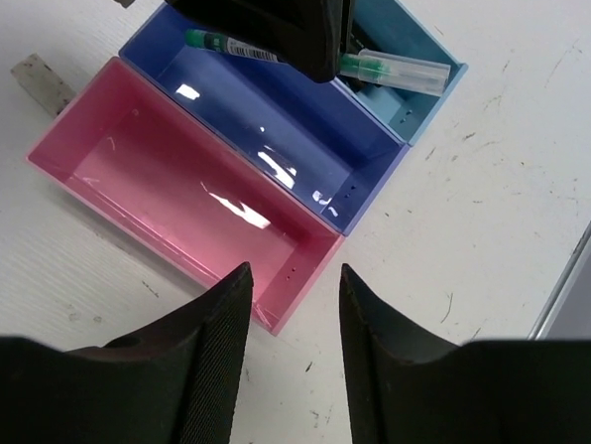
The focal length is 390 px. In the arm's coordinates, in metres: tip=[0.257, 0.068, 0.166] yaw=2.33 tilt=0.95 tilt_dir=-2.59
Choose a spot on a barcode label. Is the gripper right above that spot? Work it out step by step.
Barcode label: pixel (250, 50)
Spot straight below the gripper: (248, 256)
Offset right in the picture ~ -0.016 m
Offset up in the picture ~ 0.096 m
Picture right, in the arm's axes = (cos(yaw), sin(yaw)) = (cos(2.33), sin(2.33)) = (-0.688, 0.725)
Picture up, in the arm's axes = (-sin(yaw), cos(yaw)) = (-0.725, -0.688)
Move = offset right * picture right + offset up * picture up = -0.016 * (-0.688, 0.725) + 0.096 * (-0.725, -0.688) = (-0.059, -0.078) m
Goal = tip + move = (0.257, 0.068) + (-0.059, -0.078) = (0.198, -0.010) m
Length of the move = sqrt((-0.059)**2 + (-0.078)**2) = 0.098 m
Lined up (within 0.02 m)? 0.098 >= 0.02, so no
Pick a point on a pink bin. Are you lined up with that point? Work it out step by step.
Pink bin: pixel (131, 154)
Spot straight below the gripper: (248, 256)
Offset right in the picture ~ -0.085 m
Offset up in the picture ~ 0.072 m
Picture right, in the arm's axes = (cos(yaw), sin(yaw)) = (cos(2.33), sin(2.33)) = (-0.688, 0.725)
Picture up, in the arm's axes = (-sin(yaw), cos(yaw)) = (-0.725, -0.688)
Move = offset right * picture right + offset up * picture up = -0.085 * (-0.688, 0.725) + 0.072 * (-0.725, -0.688) = (0.006, -0.111) m
Goal = tip + move = (0.257, 0.068) + (0.006, -0.111) = (0.263, -0.043) m
Length of the move = sqrt(0.006**2 + (-0.111)**2) = 0.111 m
Lined up (within 0.02 m)? 0.111 >= 0.02, so no
